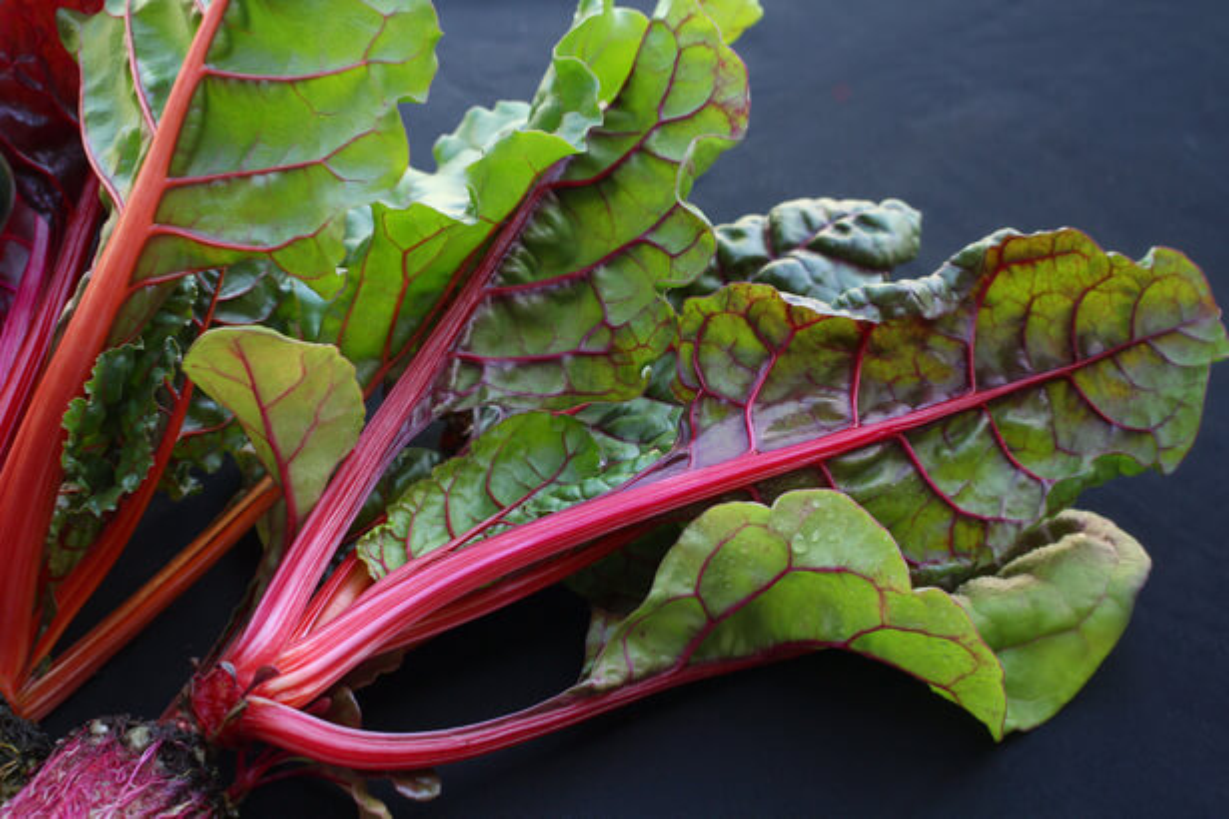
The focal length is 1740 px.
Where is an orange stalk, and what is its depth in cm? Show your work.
Position in the image: (144, 604)
Edges: (22, 714), (276, 486)
Span in the image = √((276 − 22)² + (714 − 486)²) = 341 px
Actual span ≈ 9.3 cm
Distance = focal length × actual span ÷ span in the image = 1740 × 9.3 ÷ 341 = 47.5 cm
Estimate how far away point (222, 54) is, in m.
0.41
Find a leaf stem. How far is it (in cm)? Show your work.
Position in the image: (578, 530)
Edges: (258, 690), (1170, 330)
Span in the image = √((1170 − 258)² + (690 − 330)²) = 980 px
Actual span ≈ 25.4 cm
Distance = focal length × actual span ÷ span in the image = 1740 × 25.4 ÷ 980 = 45.1 cm
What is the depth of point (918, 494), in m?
0.46
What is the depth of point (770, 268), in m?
0.50
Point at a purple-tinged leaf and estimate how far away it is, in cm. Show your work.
Position in the image: (510, 484)
Edges: (358, 544), (670, 428)
Span in the image = √((670 − 358)² + (544 − 428)²) = 333 px
Actual span ≈ 8.9 cm
Distance = focal length × actual span ÷ span in the image = 1740 × 8.9 ÷ 333 = 46.5 cm
